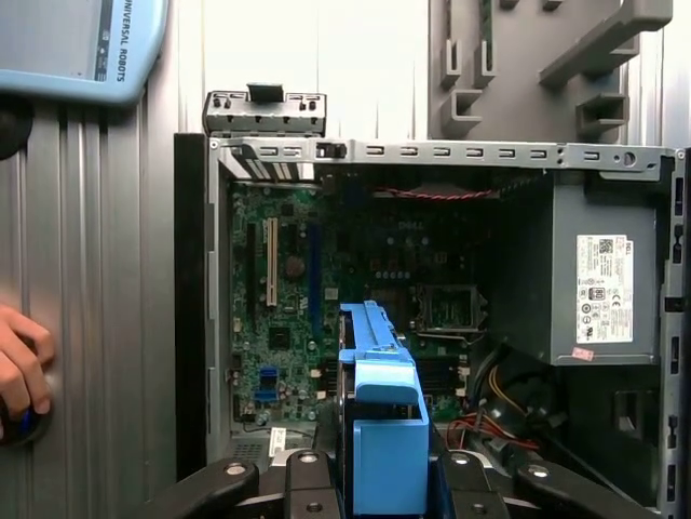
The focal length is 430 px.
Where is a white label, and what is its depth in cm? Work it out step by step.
Location: (606, 254)
Edge pixels: (605, 235), (605, 342)
Size in the image = 342 - 235 = 107 px
True size ≈ 7.7 cm
Distance from the camera = focal length × true size / size in the image = 430 × 7.7 / 107 = 30.9 cm
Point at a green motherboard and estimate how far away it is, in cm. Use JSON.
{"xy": [313, 251], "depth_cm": 42.8}
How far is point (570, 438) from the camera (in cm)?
44.2
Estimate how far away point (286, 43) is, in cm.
43.6
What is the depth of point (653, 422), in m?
0.307
